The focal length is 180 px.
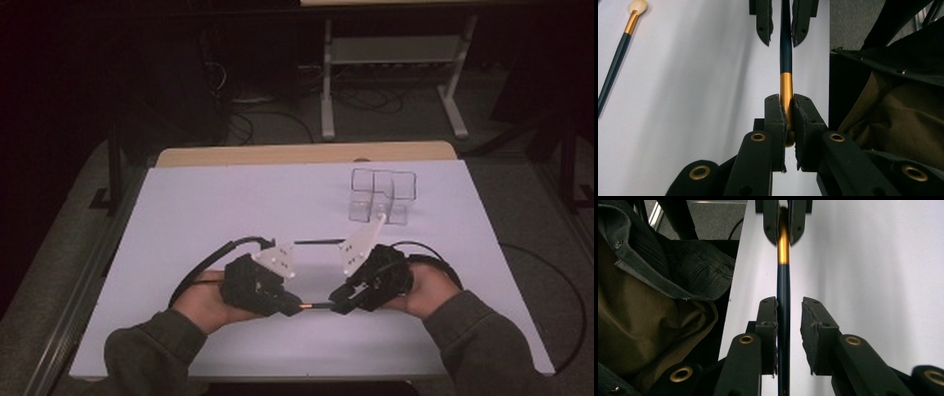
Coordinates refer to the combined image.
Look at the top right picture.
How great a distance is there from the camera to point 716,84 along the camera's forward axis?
216 mm

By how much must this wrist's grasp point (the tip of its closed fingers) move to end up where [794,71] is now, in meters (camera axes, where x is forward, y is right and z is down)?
(0.117, 0.020, -0.042)

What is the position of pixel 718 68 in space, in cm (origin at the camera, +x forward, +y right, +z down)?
(22.2, -6.5, -3.6)

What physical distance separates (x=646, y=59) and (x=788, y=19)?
0.20 m

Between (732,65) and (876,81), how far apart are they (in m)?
0.27

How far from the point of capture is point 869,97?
0.33 metres

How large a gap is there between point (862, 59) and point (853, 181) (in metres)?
0.38

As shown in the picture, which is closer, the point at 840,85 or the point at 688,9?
the point at 688,9

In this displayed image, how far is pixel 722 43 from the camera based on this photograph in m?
0.23

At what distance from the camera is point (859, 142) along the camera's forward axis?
12.21 inches

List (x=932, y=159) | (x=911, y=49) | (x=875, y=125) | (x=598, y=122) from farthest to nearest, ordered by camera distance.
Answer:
(x=911, y=49), (x=875, y=125), (x=932, y=159), (x=598, y=122)

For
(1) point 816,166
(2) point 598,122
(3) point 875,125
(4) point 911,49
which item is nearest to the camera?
(1) point 816,166

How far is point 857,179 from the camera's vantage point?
50 millimetres

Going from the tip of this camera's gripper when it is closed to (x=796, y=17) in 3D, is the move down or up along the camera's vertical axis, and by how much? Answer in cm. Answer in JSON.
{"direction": "up", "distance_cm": 5.0}

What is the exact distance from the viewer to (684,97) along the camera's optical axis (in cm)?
20.8

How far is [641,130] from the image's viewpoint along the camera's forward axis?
0.19 metres

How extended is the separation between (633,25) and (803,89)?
0.757 feet

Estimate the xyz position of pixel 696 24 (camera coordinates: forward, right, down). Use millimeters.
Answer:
(236, -100, -98)

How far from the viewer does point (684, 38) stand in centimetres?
22.9

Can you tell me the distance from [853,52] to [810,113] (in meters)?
0.40

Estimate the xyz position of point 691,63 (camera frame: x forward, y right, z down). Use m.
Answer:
(0.221, -0.100, -0.043)

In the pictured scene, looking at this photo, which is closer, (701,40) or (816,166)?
(816,166)

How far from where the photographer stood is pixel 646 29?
0.23 m

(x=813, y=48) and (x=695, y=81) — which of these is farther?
(x=813, y=48)

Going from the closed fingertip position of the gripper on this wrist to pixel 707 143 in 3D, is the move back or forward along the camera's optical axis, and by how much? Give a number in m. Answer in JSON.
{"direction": "forward", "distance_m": 0.083}

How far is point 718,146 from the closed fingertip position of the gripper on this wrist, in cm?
11.7

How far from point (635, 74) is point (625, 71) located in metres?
0.01
